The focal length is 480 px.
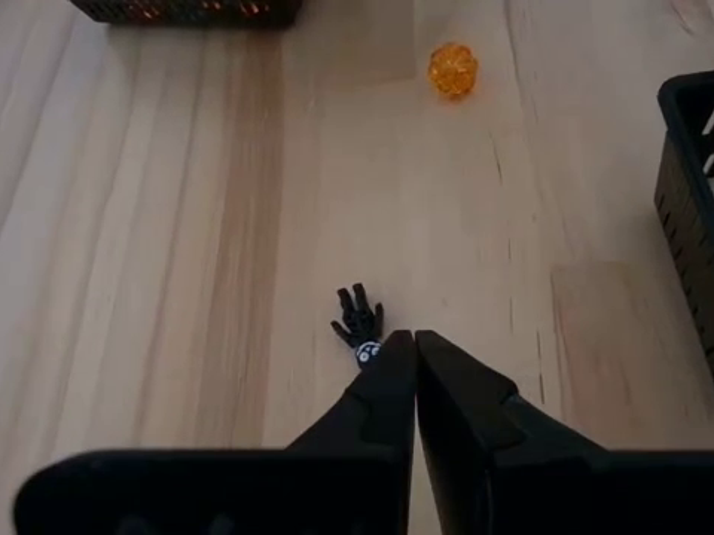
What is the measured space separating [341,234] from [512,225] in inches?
2.78

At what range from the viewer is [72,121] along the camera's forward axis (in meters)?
0.27

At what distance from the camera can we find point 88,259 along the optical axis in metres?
0.23

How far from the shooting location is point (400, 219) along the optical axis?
0.20 meters

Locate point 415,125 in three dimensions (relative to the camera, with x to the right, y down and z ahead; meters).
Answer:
(0.027, -0.065, 0.221)

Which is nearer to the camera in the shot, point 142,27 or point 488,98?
point 488,98

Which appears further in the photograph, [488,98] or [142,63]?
[142,63]

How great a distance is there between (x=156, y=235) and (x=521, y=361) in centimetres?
16.7

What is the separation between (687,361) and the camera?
0.16m

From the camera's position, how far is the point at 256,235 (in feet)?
0.70

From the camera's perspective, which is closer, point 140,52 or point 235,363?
point 235,363

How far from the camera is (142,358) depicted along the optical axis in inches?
7.87

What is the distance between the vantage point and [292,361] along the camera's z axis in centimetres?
18.7

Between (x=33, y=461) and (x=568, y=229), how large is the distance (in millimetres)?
228

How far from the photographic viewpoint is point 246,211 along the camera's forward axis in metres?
0.22

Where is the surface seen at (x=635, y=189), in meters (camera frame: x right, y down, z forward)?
(0.112, -0.031, 0.188)

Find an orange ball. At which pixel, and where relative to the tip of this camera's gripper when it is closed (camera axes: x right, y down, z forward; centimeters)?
[452,70], offset (2.8, -10.9, 10.8)

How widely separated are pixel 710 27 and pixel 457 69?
0.390 feet
